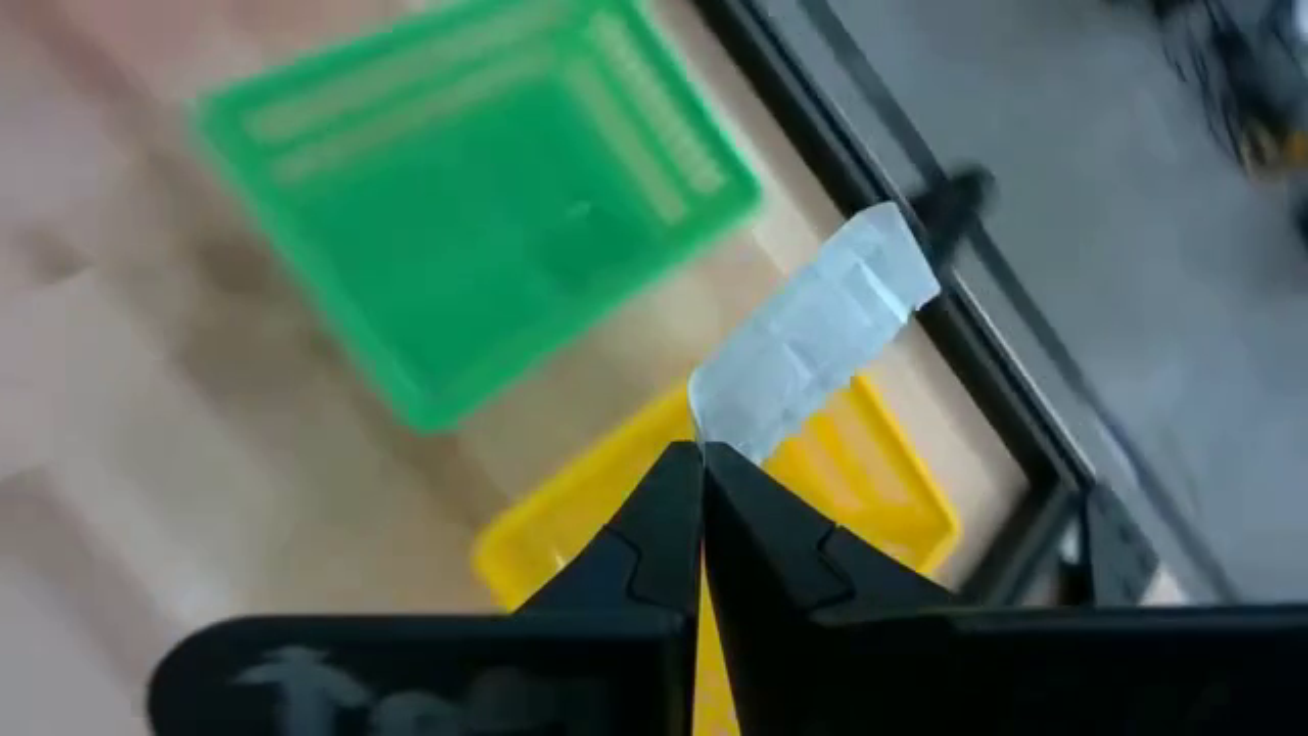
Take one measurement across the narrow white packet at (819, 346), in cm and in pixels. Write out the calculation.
Actual size ≈ 2.2 cm
Opposite edges: (772, 297), (850, 378)
Size in the image = √((850 - 772)² + (378 - 297)²) = 112 px
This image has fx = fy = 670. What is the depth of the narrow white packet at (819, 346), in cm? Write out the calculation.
Depth = focal length × actual size / size in the image = 670 × 2.2 / 112 = 13.2 cm
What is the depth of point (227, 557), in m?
0.21
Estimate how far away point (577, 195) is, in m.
0.28
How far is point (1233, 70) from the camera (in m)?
1.48
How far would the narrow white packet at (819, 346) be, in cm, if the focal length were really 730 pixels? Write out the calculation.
Depth = focal length × actual size / size in the image = 730 × 2.2 / 112 = 14.3 cm
